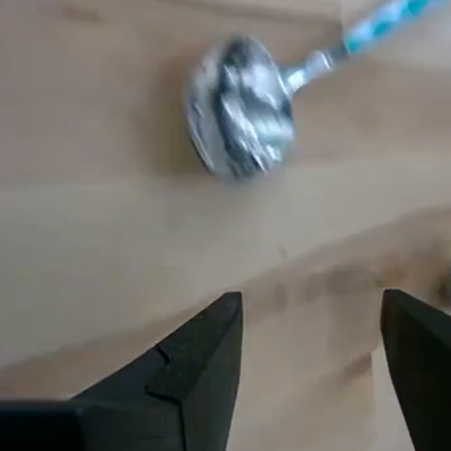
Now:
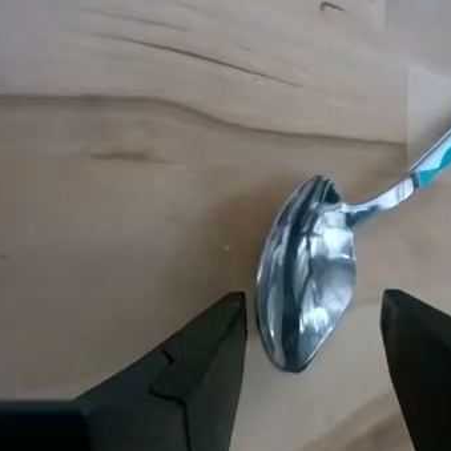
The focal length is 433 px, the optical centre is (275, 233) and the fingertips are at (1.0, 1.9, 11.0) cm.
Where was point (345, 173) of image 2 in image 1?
[279, 44]
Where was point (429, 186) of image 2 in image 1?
[364, 59]
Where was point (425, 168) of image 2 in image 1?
[354, 39]
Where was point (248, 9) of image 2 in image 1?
out of view
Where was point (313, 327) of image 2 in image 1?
[254, 151]
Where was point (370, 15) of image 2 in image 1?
out of view
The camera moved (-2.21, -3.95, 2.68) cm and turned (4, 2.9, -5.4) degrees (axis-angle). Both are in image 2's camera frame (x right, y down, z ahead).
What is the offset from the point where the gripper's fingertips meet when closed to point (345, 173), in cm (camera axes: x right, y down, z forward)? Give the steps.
Same point in image 1: (279, 44)
Lens distortion: small
With the camera's turn undone = (279, 44) rotated by (-4, -2.9, 5.4) degrees = (273, 79)
Disparity in y = 79 - 173 = -94 px
Pixels from centre = 79 - 233 = -154 px
Depth = (focal length * move down - pixels from centre * move ahead) / disparity = (433 * (-3.95) - (-154) * 2.68) / (-94) = (-1710.35 - (-412.72)) / (-94) = -1297.63 / (-94) = 13.8 cm
Right of the camera = (x - centre x) * depth / focal length = (345 - 275) * 13.8 / 433 = 2.2 cm
Down from the camera = (y - centre y) * depth / focal length = (173 - 233) * 13.8 / 433 = -1.9 cm
From the fingertips = (right, down, depth) - fingertips = (2.2, -1.9, 13.8) - (1.0, 1.9, 11.0) = (1.2, -3.8, 2.8) cm
Between the fingers? no
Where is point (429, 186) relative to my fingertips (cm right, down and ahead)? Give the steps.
Same point in image 1: (364, 59)
Lens distortion: small
With the camera's turn undone = (364, 59) rotated by (-4, -2.9, 5.4) degrees = (354, 102)
Disparity in y = 102 - 186 = -84 px
Pixels from centre = 102 - 233 = -131 px
Depth = (focal length * move down - pixels from centre * move ahead) / disparity = (433 * (-3.95) - (-131) * 2.68) / (-84) = (-1710.35 - (-351.08)) / (-84) = -1359.27 / (-84) = 16.2 cm
Right of the camera = (x - centre x) * depth / focal length = (429 - 275) * 16.2 / 433 = 5.8 cm
Down from the camera = (y - centre y) * depth / focal length = (186 - 233) * 16.2 / 433 = -1.8 cm
From the fingertips = (right, down, depth) - fingertips = (5.8, -1.8, 16.2) - (1.0, 1.9, 11.0) = (4.8, -3.7, 5.2) cm
Between the fingers? no
